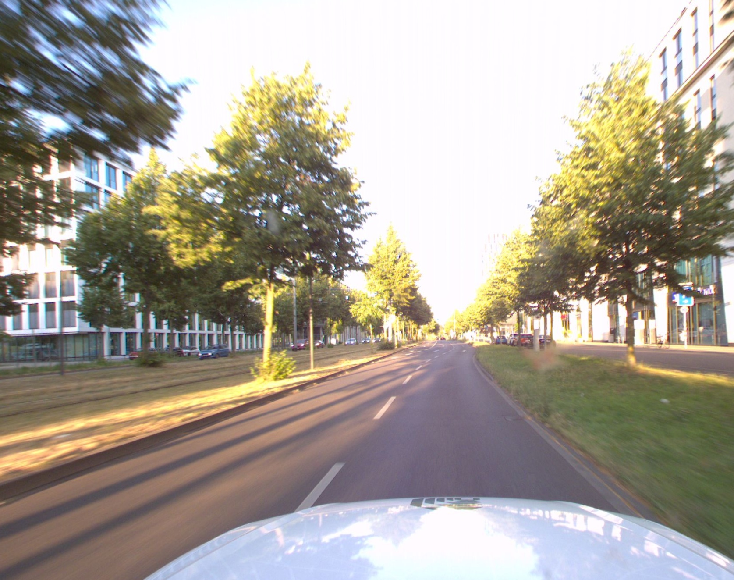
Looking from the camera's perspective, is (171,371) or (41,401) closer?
(41,401)

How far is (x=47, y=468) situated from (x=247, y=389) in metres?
7.19

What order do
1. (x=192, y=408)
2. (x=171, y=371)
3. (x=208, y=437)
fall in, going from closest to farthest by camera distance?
(x=208, y=437) → (x=192, y=408) → (x=171, y=371)

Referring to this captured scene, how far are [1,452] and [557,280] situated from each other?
1418 cm

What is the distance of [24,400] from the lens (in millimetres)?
12729

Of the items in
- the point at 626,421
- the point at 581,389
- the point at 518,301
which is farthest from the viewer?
the point at 518,301

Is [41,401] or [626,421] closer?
[626,421]

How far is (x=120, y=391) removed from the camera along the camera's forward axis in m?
14.1

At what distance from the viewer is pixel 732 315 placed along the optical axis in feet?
79.5

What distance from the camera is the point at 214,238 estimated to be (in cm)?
1295

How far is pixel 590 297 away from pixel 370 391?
8800 millimetres

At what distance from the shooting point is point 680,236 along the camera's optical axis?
429 inches

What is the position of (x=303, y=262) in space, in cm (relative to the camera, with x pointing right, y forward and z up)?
(-177, 1363, 76)

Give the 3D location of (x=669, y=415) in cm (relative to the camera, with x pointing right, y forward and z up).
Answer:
(487, 597, -197)

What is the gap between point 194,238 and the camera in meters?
13.4

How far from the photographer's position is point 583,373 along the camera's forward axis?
13.0 meters

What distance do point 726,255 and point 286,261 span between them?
93.9 ft

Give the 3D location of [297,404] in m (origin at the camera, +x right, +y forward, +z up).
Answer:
(-1.54, 10.18, -2.67)

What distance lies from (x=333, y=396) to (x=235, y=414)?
2.85 meters

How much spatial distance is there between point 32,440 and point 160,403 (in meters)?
3.48

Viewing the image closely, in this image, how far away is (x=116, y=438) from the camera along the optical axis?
6.45 m

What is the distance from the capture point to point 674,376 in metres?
10.2
